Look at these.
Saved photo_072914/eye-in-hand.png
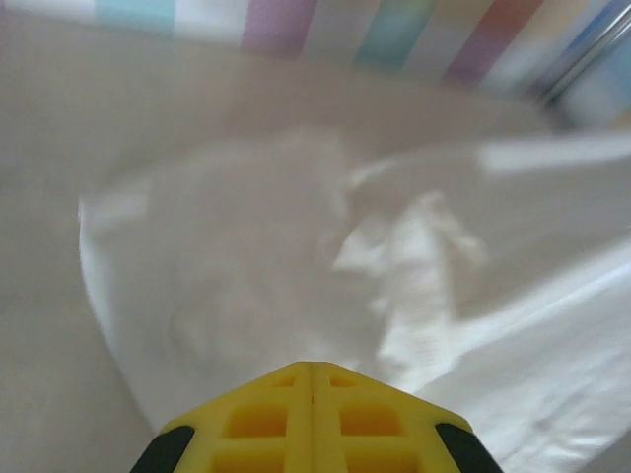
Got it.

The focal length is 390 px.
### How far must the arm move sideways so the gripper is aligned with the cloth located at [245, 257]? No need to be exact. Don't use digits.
Left by six centimetres

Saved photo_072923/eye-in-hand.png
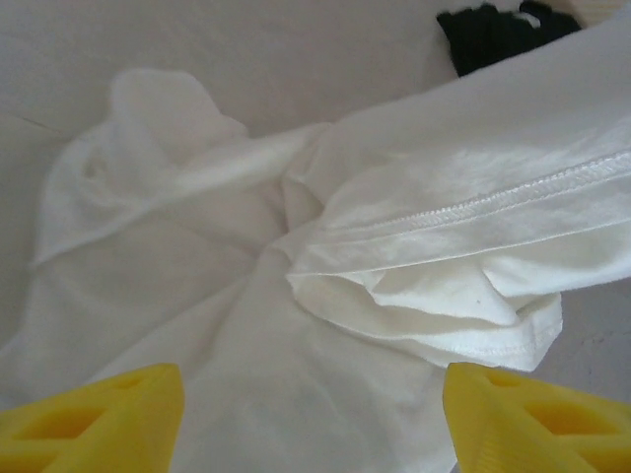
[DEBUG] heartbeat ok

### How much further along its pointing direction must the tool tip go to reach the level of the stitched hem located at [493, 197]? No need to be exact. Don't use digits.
Seven centimetres

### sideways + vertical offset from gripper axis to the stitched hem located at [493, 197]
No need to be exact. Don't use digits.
Right by seven centimetres, up by two centimetres

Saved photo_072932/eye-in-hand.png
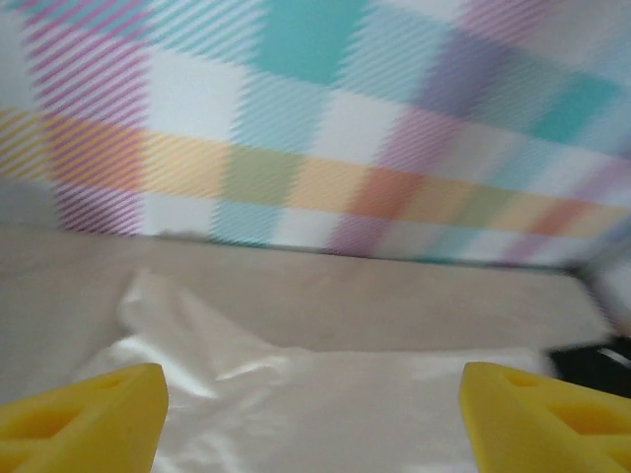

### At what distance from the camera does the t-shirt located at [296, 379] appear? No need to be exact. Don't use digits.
Forty-five centimetres

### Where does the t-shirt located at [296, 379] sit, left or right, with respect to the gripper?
Left

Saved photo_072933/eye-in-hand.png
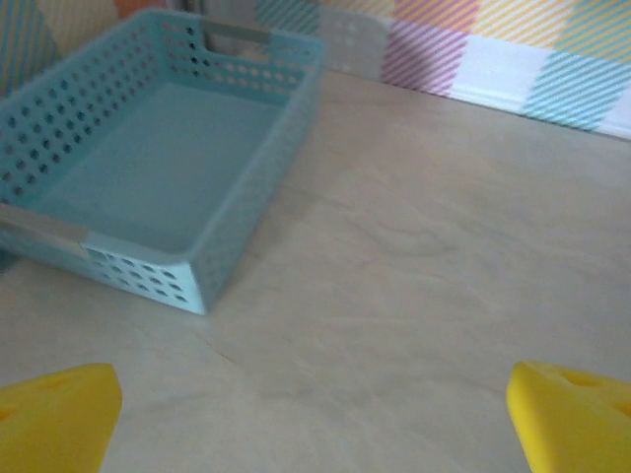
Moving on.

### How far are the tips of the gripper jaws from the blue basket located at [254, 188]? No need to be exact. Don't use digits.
Twenty centimetres

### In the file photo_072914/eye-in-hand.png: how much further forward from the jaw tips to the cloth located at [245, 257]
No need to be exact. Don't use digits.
Twenty-five centimetres

